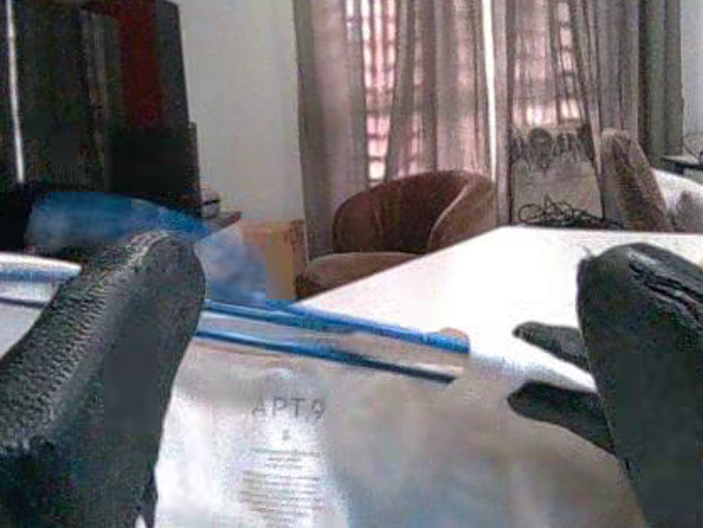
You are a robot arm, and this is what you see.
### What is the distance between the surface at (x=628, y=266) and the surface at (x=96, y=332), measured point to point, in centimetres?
Close to 6.6 cm.

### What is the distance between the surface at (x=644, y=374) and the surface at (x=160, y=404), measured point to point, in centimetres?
Close to 5.8 cm.

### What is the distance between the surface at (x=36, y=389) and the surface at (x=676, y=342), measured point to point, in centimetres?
Close to 6.7 cm.

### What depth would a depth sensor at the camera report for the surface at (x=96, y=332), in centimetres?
The surface at (x=96, y=332) sits about 7.0 cm away.

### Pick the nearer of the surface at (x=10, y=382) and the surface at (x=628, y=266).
The surface at (x=10, y=382) is nearer.

